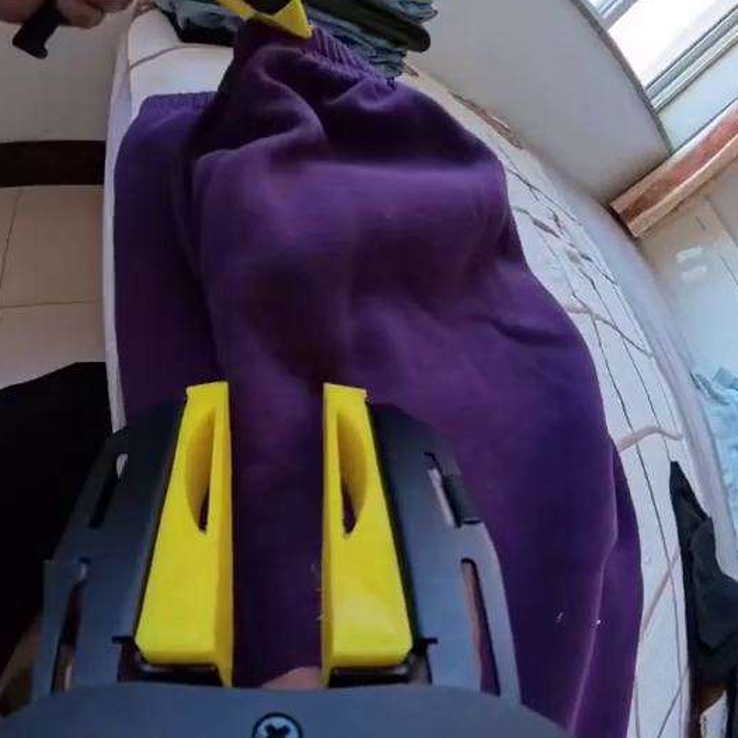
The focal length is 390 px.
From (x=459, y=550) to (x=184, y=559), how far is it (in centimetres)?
5.6

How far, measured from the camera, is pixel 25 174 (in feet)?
2.231

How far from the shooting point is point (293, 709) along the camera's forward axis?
40mm

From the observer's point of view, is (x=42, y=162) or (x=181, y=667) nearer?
(x=181, y=667)

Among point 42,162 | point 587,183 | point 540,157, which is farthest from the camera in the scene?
point 587,183

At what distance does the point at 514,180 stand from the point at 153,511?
2.432ft

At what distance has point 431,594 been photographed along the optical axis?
6.6cm

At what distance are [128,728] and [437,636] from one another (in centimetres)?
5.3

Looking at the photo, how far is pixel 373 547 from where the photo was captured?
0.073 m

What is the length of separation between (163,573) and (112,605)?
12 mm

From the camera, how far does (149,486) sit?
7.6 cm

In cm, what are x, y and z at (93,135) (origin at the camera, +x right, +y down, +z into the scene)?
(-61.4, -60.4, 71.7)

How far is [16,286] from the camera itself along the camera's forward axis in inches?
23.64

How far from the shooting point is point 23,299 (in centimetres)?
59.9

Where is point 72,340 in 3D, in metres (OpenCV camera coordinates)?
(-0.570, -0.080, 0.627)

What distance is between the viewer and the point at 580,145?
1176mm

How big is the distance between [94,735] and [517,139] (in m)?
1.221

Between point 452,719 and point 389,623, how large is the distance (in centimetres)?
2.1

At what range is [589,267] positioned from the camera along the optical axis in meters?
0.672

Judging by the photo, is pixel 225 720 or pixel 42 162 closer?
pixel 225 720

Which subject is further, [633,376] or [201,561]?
[633,376]

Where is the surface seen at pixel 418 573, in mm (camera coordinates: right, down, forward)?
(11, 39, 70)

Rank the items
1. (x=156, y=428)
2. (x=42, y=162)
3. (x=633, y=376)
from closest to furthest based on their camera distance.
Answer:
1. (x=156, y=428)
2. (x=633, y=376)
3. (x=42, y=162)
